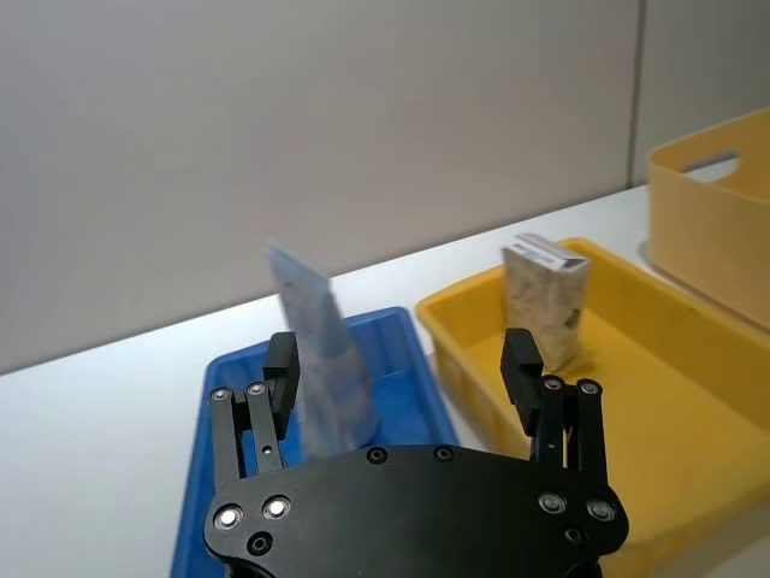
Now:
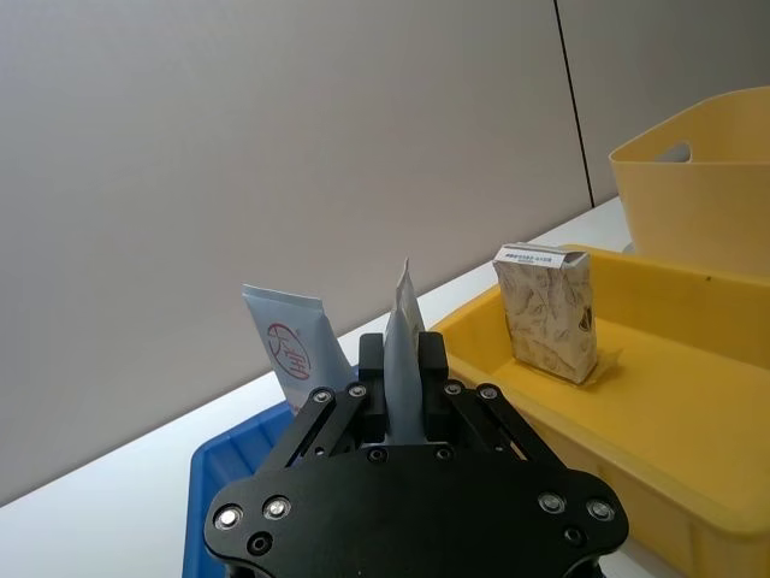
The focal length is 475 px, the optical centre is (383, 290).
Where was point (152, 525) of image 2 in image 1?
[166, 412]
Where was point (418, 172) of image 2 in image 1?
[456, 127]
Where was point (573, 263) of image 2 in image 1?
[571, 269]
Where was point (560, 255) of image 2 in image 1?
[561, 260]
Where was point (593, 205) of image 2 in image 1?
[629, 185]
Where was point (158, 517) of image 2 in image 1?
[171, 406]
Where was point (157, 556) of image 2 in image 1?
[168, 439]
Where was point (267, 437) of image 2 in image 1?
hidden
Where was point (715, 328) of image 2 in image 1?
[686, 352]
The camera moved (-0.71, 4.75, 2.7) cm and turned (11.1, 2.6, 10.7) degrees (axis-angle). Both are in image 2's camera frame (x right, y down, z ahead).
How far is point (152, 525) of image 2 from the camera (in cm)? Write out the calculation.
Same point in image 1: (166, 412)
Lens distortion: small
Without the rotation = (166, 412) rotated by (-11.1, -2.6, -10.7) degrees = (159, 566)
Parallax in y = 566 - 525 = 41 px
Pixels from centre = 566 - 290 = 276 px
Depth = (focal length · move down - pixels from centre · move ahead) / parallax = (475 · 4.75 - 276 · 2.7) / 41 = (2256.25 - 745.2) / 41 = 1511.05 / 41 = 36.9 cm
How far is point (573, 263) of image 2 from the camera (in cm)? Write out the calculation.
Same point in image 1: (571, 269)
Lens distortion: small
Without the rotation = (571, 269) rotated by (-11.1, -2.6, -10.7) degrees = (549, 328)
Parallax in y = 328 - 263 = 65 px
Pixels from centre = 328 - 290 = 38 px
Depth = (focal length · move down - pixels from centre · move ahead) / parallax = (475 · 4.75 - 38 · 2.7) / 65 = (2256.25 - 102.6) / 65 = 2153.65 / 65 = 33.1 cm
